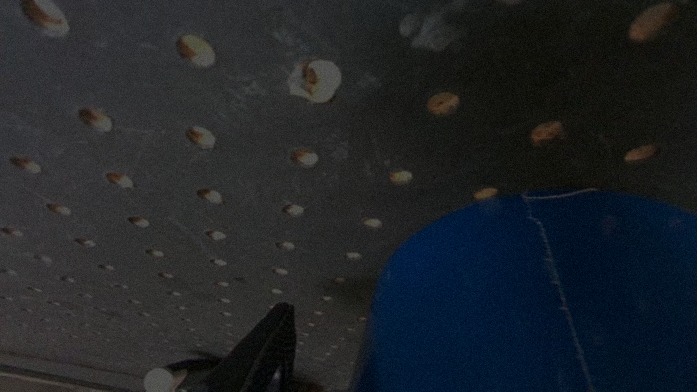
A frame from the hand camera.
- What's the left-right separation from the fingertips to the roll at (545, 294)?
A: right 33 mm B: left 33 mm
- A
